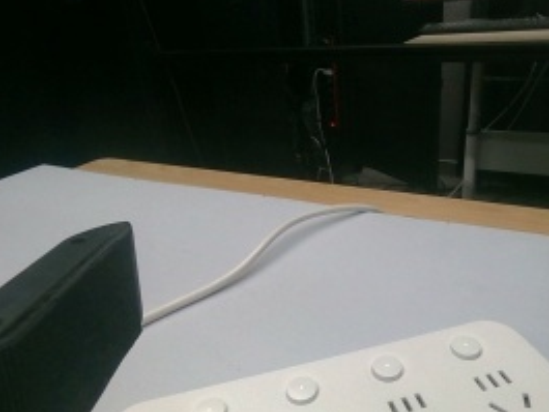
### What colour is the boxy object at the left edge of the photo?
It is black.

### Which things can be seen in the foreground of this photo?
There is a power strip, a cable and a boxy object on a tabletop.

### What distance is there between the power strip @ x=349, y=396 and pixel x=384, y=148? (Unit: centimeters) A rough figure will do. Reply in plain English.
Measured in 3D, the distance from the power strip @ x=349, y=396 to pixel x=384, y=148 is 183 centimetres.

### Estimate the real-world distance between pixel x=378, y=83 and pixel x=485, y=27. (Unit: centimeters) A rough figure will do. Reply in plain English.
In the real scene, pixel x=378, y=83 and pixel x=485, y=27 are separated by 72 centimetres, point to point.

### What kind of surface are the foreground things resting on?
A pale tabletop with a wooden edge

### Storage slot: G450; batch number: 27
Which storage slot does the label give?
The label gives storage slot G450.

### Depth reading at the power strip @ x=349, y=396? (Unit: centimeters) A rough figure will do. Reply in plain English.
The z-distance from the camera to the power strip @ x=349, y=396 is 20 centimetres.

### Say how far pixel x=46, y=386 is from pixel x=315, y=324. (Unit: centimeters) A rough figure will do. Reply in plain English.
The Euclidean distance from pixel x=46, y=386 to pixel x=315, y=324 measures 24 centimetres.

